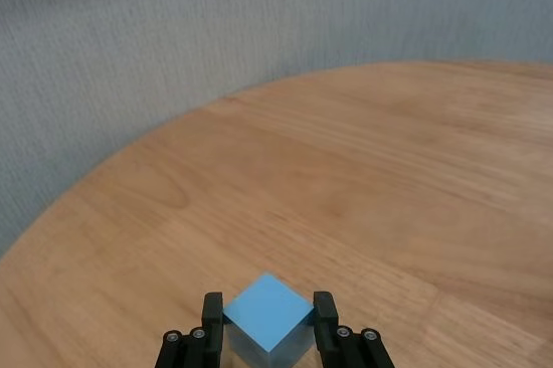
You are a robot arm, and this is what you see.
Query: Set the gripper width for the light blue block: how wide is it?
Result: about 1.5 in
